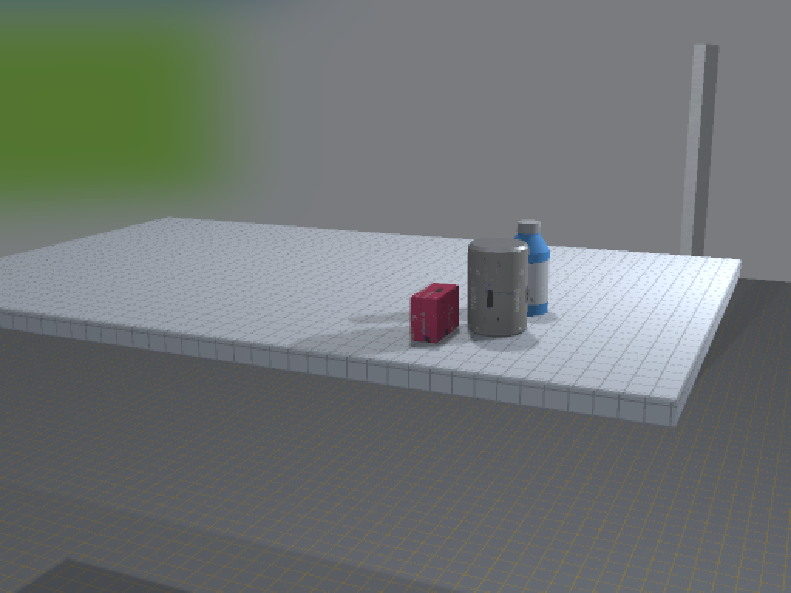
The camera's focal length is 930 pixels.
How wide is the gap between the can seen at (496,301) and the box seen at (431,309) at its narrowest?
1cm
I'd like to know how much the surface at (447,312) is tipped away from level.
90°
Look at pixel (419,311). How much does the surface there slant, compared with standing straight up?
0°
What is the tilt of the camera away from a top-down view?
76°
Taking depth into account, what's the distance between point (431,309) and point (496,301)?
8cm
